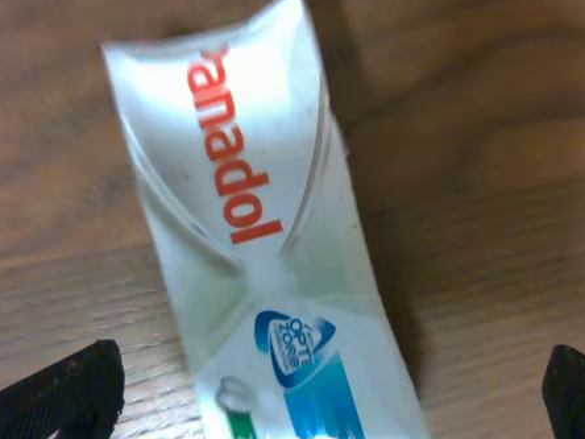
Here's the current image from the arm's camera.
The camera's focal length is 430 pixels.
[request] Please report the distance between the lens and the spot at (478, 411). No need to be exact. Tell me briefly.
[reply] The depth is 5 inches.
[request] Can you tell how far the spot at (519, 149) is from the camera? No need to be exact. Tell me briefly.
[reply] I'd say 5 inches.
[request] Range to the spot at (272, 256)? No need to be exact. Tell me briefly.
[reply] 4 inches, roughly.
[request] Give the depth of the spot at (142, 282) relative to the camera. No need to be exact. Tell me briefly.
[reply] 5 inches, roughly.
